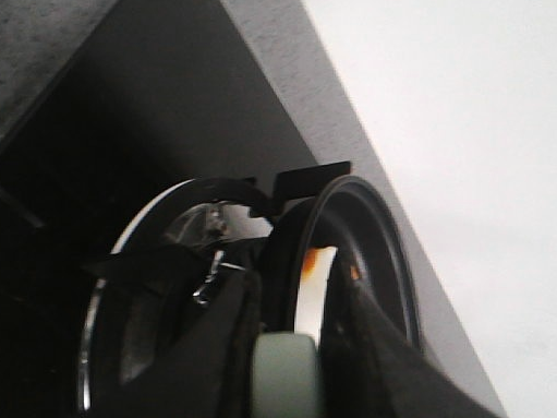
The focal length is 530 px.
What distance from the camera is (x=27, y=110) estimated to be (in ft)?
0.686

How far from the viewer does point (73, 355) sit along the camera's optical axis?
21.4 centimetres

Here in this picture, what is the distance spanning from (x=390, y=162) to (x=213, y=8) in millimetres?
276

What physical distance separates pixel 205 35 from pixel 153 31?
0.142ft

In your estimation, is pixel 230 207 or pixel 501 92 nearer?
pixel 230 207

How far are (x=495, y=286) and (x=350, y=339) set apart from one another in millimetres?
619

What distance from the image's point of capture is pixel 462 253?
2.043ft

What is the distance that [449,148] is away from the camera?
50.0 cm

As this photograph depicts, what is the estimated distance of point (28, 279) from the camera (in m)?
0.202

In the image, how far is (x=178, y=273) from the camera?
0.617 ft

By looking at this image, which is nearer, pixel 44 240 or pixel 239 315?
pixel 239 315

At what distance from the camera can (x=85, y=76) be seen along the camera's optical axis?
233 mm

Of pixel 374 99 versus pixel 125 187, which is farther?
pixel 374 99

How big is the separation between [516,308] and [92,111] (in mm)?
613

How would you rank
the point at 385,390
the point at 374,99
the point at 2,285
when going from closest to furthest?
the point at 385,390
the point at 2,285
the point at 374,99

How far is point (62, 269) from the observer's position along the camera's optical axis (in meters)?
0.214

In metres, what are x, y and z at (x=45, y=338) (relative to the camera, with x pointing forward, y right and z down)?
(0.205, -0.086, 0.048)

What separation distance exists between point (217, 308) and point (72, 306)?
13.1 cm

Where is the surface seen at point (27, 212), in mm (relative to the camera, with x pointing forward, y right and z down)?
(204, -93, 1)

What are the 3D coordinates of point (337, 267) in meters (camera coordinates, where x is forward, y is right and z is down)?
(0.131, 0.014, 0.014)

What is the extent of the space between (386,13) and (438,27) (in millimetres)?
42

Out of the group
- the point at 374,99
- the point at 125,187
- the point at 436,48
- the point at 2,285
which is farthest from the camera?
the point at 374,99

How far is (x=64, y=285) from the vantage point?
0.214m
